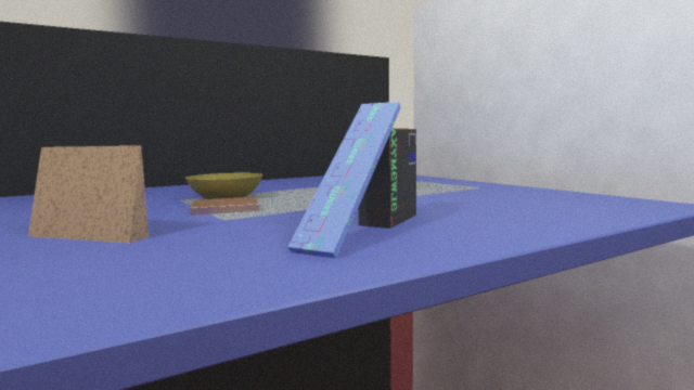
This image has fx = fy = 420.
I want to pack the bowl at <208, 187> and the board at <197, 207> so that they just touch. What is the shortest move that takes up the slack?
0.026 metres
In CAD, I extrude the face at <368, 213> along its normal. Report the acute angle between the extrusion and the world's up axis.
90 deg
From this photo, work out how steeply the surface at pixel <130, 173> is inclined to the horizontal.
75 deg
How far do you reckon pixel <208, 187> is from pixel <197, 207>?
0.115 metres
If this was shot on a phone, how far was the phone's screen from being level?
82 deg
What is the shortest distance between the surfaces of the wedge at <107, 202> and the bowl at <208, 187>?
0.231 metres
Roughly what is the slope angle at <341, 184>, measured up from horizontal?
41 deg
